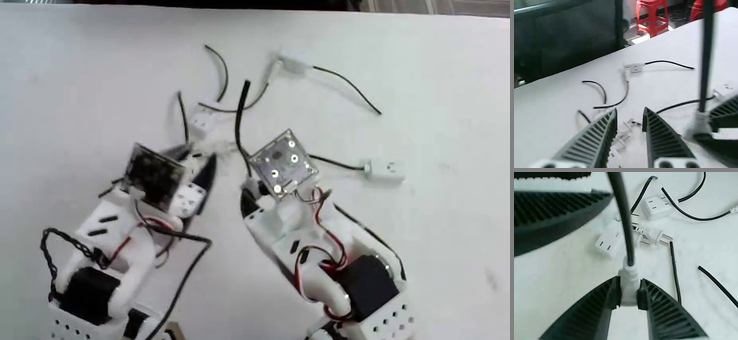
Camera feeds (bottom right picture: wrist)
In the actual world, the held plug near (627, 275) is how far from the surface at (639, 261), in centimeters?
Around 16.7 centimeters, point to point.

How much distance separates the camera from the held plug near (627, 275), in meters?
Around 0.118 meters.

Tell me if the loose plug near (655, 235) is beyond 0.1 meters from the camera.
yes

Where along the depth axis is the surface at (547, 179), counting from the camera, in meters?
Maybe 0.330 meters.

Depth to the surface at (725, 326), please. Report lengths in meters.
That's 0.250 meters.

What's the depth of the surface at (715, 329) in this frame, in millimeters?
I'd say 248 millimeters.

